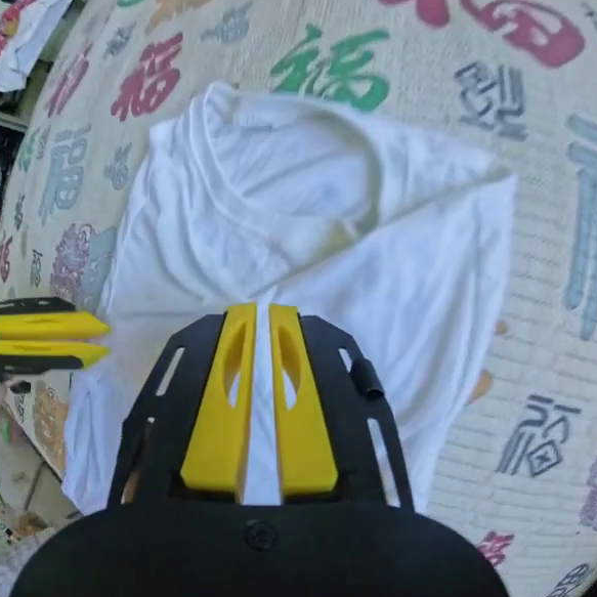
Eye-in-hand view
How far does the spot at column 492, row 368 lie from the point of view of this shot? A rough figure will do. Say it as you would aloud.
Six inches
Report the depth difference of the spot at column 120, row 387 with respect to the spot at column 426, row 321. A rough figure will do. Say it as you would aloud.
Four inches
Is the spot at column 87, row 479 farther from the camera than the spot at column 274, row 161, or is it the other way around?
The spot at column 87, row 479
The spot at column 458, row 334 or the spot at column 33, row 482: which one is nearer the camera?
The spot at column 458, row 334
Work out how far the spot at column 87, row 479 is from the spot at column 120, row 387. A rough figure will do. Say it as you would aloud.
Eight inches
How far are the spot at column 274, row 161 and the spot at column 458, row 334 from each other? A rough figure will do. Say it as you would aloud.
Six inches
